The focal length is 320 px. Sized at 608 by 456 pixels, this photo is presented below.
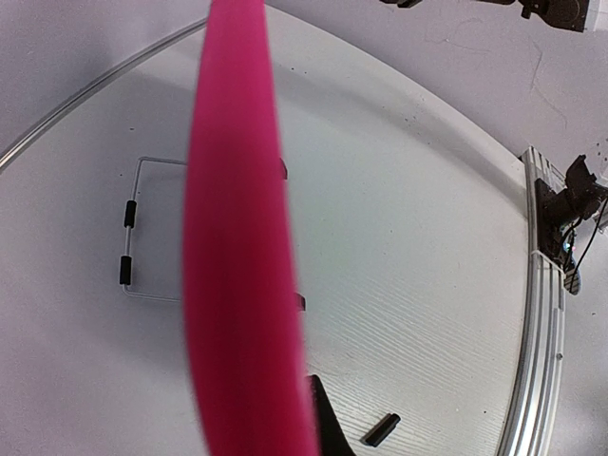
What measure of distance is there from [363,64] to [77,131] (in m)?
0.518

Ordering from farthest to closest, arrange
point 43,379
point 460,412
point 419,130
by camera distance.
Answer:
point 419,130
point 460,412
point 43,379

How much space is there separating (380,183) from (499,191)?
0.884 ft

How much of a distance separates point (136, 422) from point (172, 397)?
0.042 meters

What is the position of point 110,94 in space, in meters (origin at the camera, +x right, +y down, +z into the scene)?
(-0.261, -0.180, 0.381)

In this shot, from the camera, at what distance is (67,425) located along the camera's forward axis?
19.6cm

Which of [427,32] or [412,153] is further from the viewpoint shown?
[427,32]

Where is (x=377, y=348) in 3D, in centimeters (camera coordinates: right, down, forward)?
(8.5, 13.1, 31.2)

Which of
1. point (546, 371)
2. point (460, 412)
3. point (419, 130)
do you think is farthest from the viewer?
point (419, 130)

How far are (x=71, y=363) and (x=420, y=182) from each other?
1.588 feet

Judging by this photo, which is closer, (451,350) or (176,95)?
(451,350)

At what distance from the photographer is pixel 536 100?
1.693 feet

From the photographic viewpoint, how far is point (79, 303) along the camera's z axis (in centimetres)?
25.3

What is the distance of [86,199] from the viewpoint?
303 mm

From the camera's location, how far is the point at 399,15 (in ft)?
1.769

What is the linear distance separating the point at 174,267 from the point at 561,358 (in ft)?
1.840

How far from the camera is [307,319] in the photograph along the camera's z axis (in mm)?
309

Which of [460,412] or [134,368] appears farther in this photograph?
[460,412]

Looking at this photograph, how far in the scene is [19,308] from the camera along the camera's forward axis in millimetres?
229

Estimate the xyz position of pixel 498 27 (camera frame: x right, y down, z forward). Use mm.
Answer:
(387, -373, 457)

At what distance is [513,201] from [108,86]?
2.316ft

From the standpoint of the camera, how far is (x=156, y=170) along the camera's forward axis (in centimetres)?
34.4

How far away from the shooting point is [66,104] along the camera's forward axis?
14.16 inches
